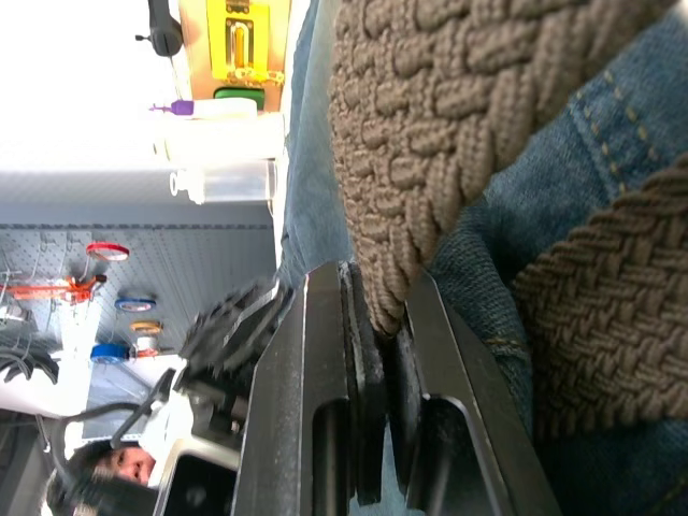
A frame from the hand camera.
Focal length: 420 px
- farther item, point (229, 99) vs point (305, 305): point (229, 99)
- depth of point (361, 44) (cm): 7
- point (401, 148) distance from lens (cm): 6
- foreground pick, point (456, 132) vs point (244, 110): point (456, 132)
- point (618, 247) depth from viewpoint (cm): 7
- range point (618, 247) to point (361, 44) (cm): 6
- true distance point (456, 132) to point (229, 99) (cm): 60
